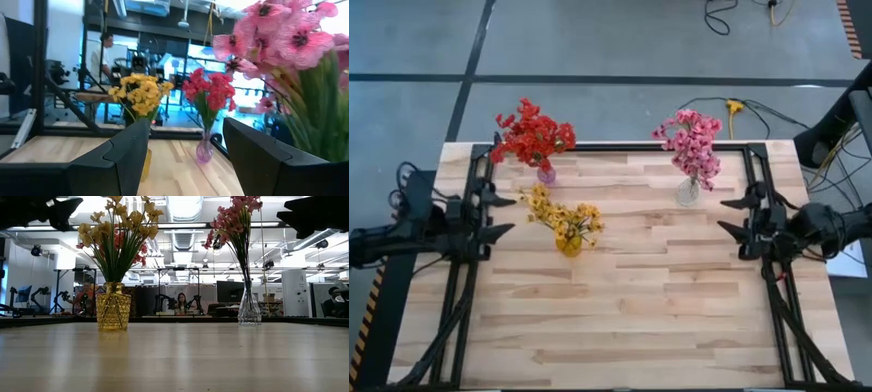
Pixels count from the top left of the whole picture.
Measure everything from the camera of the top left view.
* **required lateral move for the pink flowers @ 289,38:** right
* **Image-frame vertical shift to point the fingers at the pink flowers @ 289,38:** up
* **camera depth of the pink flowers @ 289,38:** 5.5 inches
